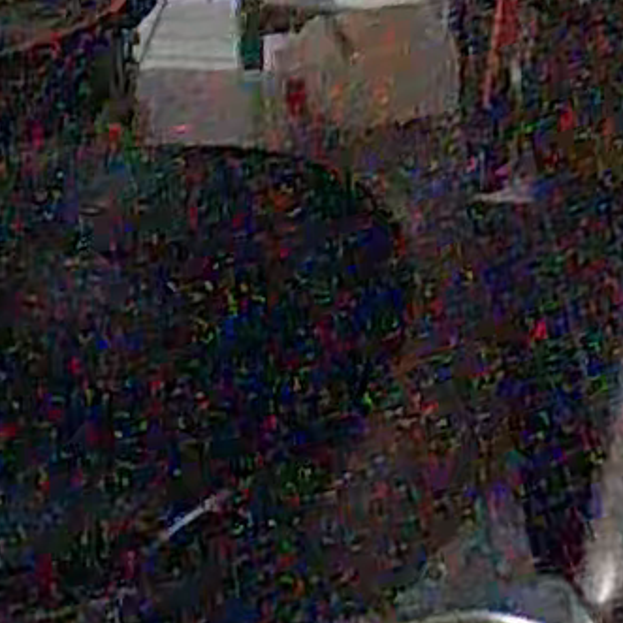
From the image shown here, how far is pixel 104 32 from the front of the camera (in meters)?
0.468

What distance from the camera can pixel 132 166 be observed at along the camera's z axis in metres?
0.512

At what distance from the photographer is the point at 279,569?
0.635 metres

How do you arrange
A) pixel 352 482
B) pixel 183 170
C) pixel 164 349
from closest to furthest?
1. pixel 183 170
2. pixel 164 349
3. pixel 352 482

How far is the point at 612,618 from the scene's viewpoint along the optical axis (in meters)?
0.647

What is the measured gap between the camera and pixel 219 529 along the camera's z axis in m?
0.622

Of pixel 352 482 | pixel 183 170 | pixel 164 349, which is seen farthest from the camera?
pixel 352 482

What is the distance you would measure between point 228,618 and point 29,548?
105mm

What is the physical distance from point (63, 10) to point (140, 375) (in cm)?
18.6

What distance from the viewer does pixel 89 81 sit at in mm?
483

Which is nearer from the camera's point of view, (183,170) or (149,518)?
(183,170)

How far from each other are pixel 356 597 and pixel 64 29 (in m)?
0.330

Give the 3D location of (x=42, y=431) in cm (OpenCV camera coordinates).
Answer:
(-12.1, 5.4, 57.3)

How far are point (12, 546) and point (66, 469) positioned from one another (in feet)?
0.150

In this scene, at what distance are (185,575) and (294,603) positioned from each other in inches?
2.30

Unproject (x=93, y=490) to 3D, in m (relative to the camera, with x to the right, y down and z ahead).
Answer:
(-0.101, 0.082, 0.594)

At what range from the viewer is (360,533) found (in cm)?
64.2

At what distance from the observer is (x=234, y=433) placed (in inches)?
23.94

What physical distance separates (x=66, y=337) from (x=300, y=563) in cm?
17.4

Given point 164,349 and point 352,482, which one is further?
point 352,482

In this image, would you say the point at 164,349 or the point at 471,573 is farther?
the point at 471,573

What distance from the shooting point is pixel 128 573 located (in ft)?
2.006

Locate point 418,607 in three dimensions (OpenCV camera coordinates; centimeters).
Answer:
(5.2, 14.5, 65.1)
